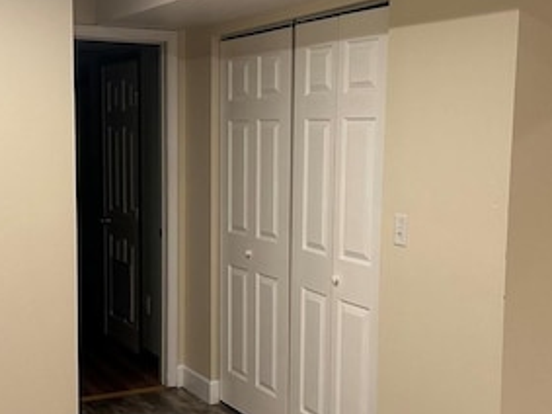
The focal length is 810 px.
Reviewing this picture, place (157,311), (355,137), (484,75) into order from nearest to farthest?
(484,75) → (355,137) → (157,311)

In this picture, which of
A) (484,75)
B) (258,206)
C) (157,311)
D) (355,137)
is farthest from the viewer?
(157,311)

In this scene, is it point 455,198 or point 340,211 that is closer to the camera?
point 455,198

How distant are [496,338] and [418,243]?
1.59 ft

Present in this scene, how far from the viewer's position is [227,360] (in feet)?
14.9

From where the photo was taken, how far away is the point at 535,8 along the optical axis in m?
2.65

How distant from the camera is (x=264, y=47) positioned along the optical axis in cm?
405

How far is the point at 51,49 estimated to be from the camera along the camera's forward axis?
3578mm

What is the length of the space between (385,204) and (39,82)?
1610 millimetres

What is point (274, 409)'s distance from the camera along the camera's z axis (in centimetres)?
413

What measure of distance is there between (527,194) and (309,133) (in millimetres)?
1271

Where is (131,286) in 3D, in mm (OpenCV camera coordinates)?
(-988, 541, 5477)

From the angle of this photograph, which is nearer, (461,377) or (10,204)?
(461,377)

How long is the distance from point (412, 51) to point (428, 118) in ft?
0.87

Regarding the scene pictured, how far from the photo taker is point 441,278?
295cm

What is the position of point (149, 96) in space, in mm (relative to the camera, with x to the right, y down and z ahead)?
(-785, -678, 4983)

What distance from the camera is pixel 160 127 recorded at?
189 inches

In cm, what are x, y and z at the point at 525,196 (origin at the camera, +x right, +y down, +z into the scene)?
(81, -3, 270)

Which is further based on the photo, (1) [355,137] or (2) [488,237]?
(1) [355,137]

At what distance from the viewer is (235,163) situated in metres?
4.37

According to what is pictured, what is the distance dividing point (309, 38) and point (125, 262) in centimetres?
245

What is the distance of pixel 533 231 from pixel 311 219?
4.07 feet

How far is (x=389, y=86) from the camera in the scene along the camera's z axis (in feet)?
10.4
